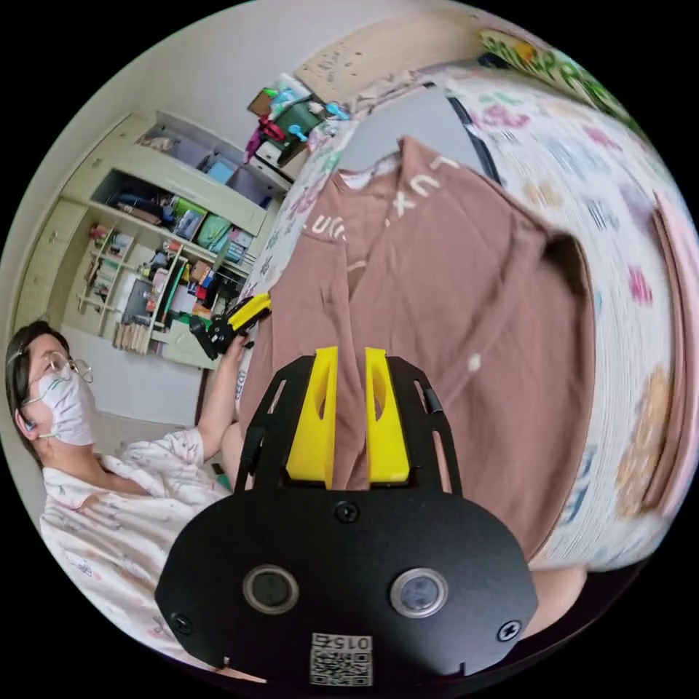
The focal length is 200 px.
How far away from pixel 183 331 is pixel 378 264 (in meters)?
2.51

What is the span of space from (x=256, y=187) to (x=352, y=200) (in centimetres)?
310.0

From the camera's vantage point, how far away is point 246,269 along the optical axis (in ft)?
7.67

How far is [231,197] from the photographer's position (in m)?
1.90

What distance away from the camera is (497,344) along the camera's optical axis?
0.19 meters

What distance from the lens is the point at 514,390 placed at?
0.554ft

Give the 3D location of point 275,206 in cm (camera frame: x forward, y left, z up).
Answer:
(241.0, 107.7, 213.7)

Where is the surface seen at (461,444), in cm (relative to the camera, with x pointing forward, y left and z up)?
(18.7, -11.8, -9.5)

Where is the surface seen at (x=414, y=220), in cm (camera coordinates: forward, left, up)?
(30.3, -11.2, 23.1)

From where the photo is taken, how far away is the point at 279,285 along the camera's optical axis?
20.85 inches

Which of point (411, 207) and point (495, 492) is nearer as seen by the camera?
point (495, 492)

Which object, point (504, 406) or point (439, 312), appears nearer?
point (504, 406)

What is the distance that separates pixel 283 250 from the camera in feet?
2.10

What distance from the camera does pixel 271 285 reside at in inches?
24.22

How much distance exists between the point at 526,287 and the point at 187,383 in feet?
11.14

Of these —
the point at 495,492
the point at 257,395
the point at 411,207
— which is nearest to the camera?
the point at 495,492

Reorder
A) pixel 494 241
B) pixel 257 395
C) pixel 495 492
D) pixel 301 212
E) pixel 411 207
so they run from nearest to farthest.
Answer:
pixel 495 492
pixel 494 241
pixel 411 207
pixel 257 395
pixel 301 212

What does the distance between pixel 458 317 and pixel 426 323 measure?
41 mm

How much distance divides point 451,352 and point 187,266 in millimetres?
3042

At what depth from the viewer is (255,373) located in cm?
50.3

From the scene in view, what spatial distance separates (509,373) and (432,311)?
4.73 inches

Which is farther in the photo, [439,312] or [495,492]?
[439,312]

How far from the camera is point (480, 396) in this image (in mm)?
189
